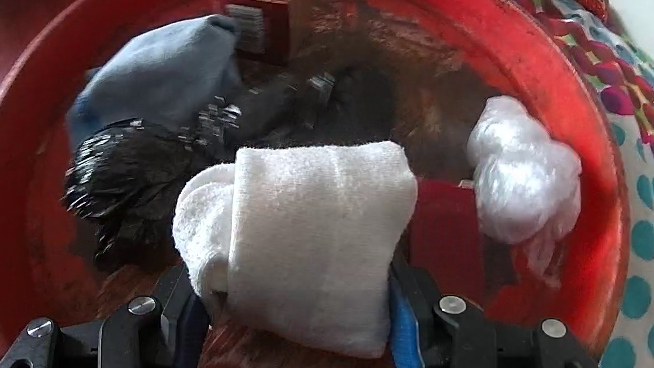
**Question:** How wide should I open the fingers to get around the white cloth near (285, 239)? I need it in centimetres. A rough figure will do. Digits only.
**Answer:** 6

